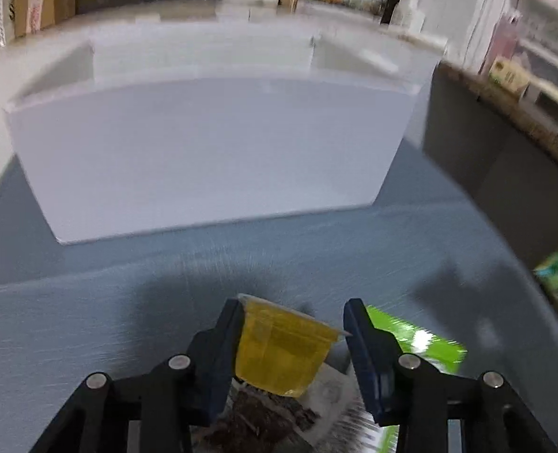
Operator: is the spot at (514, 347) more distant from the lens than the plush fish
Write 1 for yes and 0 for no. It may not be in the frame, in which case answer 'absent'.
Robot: absent
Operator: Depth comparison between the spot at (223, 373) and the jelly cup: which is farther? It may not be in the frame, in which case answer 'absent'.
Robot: Farther: the jelly cup
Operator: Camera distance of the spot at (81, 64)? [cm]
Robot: Somewhere near 22.0 centimetres.
